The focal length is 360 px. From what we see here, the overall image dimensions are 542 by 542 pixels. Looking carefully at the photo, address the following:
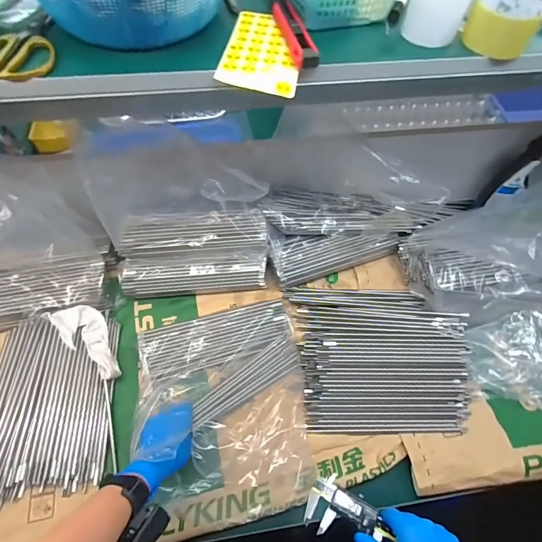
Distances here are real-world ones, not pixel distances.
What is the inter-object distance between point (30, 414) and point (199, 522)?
33.6cm

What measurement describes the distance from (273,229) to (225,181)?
137 millimetres

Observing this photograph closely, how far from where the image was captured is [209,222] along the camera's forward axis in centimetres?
70.7

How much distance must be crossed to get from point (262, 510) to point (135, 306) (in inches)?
17.47

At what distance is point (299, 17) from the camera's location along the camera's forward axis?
1.550 feet

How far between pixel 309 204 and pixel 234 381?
382mm

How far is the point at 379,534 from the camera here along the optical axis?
437 millimetres

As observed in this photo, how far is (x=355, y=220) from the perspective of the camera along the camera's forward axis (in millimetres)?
761

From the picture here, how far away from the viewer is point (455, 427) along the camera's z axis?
0.625 metres

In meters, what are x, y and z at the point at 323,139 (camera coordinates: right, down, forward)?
(0.094, -0.234, 0.640)

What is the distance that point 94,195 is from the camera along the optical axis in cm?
58.2

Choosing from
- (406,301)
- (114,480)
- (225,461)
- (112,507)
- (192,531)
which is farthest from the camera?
(406,301)

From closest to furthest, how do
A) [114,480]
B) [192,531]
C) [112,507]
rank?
[112,507], [114,480], [192,531]

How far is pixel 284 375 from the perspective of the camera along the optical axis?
666 millimetres

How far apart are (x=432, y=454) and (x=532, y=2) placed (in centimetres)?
66.7

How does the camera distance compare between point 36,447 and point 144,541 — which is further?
point 36,447

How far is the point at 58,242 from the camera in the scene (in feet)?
2.210

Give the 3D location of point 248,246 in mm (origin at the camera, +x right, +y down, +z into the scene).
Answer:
(-44, -48, 719)

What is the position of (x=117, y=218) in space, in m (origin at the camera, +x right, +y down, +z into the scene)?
(-0.276, -0.093, 0.653)

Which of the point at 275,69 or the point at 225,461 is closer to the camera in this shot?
the point at 275,69

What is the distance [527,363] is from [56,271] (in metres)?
0.886

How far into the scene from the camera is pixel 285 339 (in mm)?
695
